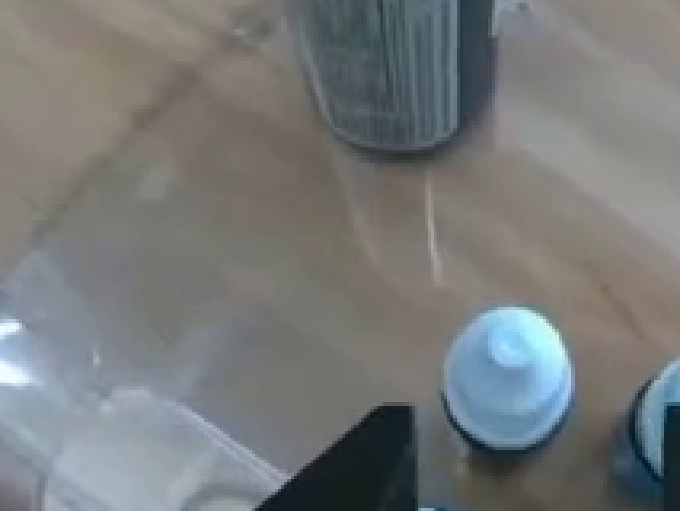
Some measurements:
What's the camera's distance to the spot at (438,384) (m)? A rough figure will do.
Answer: approximately 0.18 meters
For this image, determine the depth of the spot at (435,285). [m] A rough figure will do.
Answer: approximately 0.18 meters
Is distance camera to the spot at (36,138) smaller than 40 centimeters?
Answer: yes
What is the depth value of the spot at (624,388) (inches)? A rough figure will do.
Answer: approximately 7 inches
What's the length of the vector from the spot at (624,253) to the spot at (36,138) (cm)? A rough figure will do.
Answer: approximately 11 centimeters
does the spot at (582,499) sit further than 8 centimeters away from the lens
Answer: yes
